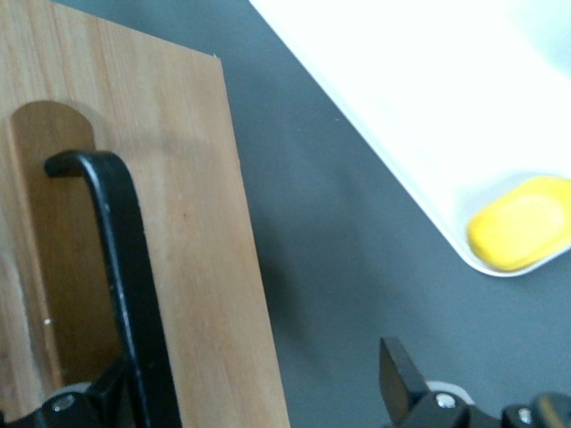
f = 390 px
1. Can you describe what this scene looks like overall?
A light wooden panel with a curved black bar over it is on the left, against a plain grey-blue surface. At the upper right is a white, tray-like object with a yellow rounded block in its corner. Dark gripper parts with screws show along the bottom edge.
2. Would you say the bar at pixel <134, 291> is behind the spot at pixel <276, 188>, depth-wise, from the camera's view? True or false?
False
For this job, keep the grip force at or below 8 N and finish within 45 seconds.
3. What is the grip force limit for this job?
8 N
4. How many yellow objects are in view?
There is one yellow object.
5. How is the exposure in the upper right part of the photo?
Very bright and washed out
